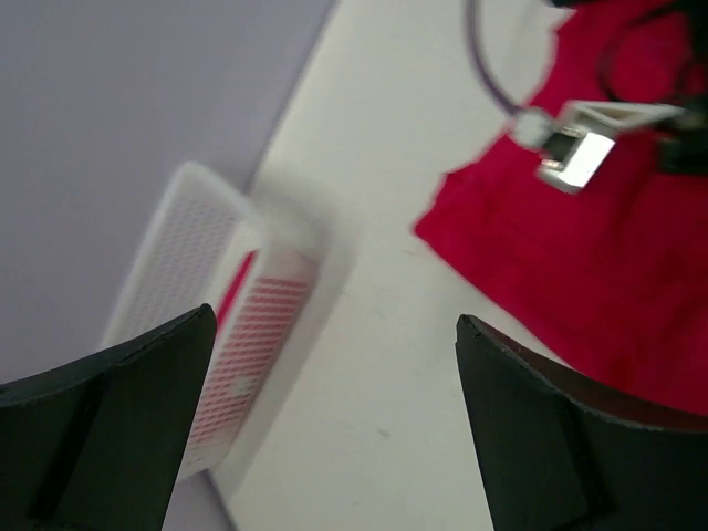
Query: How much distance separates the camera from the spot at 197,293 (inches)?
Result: 24.7 inches or so.
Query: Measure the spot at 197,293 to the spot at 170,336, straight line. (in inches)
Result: I get 21.4 inches.
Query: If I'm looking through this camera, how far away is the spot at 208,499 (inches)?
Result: The camera is 20.6 inches from the spot at 208,499.
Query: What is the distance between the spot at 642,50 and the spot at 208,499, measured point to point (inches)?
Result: roughly 24.3 inches
